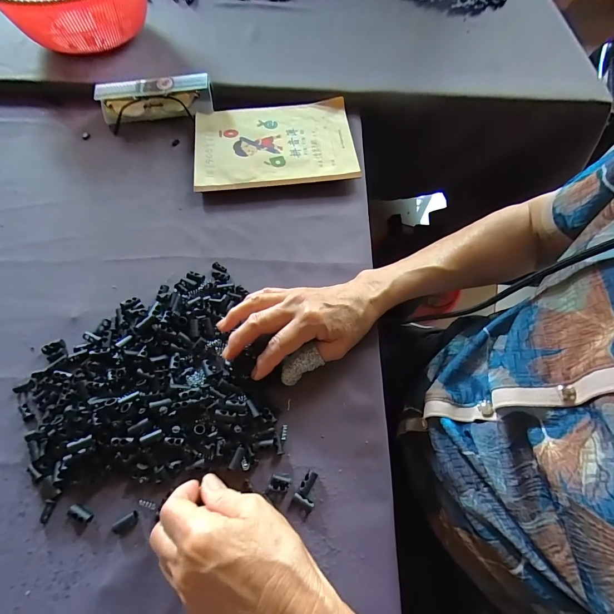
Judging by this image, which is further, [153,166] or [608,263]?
[153,166]

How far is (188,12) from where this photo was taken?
56.8 centimetres

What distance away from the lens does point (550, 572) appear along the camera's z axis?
0.220 meters

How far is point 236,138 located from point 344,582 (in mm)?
489

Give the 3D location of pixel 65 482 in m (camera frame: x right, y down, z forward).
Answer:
(-0.199, 0.145, 0.265)

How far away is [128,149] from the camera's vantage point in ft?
1.434

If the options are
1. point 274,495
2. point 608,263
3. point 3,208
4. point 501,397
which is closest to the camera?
point 608,263

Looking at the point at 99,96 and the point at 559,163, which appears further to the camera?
the point at 559,163

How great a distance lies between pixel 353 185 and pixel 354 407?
270 millimetres

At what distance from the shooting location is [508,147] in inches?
21.60

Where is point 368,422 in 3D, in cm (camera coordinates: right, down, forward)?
(5.6, 10.6, 29.5)

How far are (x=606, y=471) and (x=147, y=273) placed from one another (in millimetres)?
403

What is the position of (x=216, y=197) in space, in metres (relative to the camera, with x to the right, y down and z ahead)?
(-0.113, -0.136, 0.398)

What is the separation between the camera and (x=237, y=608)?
7.58 inches

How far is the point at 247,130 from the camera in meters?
0.433

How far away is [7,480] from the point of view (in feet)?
0.890

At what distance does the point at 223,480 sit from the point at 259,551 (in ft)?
0.261

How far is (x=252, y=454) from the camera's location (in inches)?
10.87

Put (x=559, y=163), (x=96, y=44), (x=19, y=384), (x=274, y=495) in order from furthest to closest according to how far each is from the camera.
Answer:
(x=559, y=163) → (x=96, y=44) → (x=19, y=384) → (x=274, y=495)

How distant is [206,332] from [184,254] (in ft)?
0.348

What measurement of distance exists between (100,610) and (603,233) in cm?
43.9

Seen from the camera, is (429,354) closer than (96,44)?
Yes

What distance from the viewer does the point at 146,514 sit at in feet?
0.858
